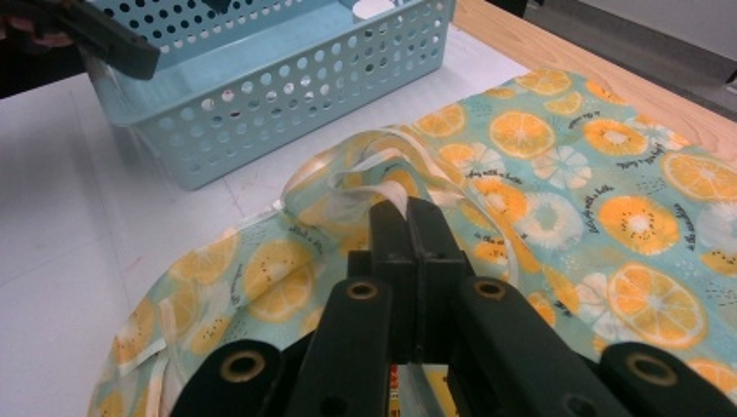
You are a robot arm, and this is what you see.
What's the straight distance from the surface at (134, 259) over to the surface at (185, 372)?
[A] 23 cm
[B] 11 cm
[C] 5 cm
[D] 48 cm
B
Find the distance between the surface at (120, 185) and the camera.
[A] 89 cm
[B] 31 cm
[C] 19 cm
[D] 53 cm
B
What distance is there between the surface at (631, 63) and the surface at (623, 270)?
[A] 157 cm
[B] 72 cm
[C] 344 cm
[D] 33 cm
A
